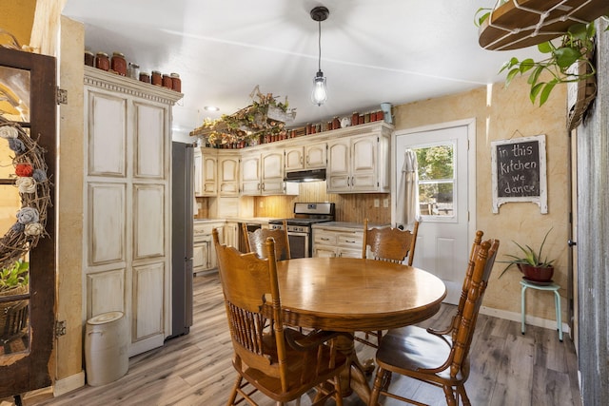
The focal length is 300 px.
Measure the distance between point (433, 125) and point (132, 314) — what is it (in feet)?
12.2

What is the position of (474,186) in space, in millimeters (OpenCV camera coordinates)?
(1926, -183, 3346)

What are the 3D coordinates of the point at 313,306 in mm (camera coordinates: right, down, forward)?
(40, 456, 1298)

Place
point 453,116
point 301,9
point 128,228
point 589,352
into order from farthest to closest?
point 453,116, point 128,228, point 301,9, point 589,352

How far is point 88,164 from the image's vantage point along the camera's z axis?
214 cm

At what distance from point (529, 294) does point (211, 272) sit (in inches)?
170

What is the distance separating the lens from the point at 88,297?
212cm

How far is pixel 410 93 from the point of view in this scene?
3.51 m

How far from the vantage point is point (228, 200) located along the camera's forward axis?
18.4 ft

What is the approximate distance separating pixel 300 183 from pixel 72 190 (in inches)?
136

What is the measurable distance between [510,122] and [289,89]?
2.42 m

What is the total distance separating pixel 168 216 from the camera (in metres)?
2.62

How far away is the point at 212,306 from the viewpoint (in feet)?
11.3

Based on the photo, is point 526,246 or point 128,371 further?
point 526,246

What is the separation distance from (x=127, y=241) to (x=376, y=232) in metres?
2.04

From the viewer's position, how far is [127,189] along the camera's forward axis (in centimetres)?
235

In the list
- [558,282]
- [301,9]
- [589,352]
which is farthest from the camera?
[558,282]

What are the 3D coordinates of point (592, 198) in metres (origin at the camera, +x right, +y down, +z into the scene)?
(1.18, -0.02, 1.21)

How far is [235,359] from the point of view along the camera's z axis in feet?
4.80

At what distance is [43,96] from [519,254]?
4208 millimetres

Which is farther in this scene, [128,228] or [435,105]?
[435,105]

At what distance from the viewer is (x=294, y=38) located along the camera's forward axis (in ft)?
7.72

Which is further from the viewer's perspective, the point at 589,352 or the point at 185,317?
the point at 185,317
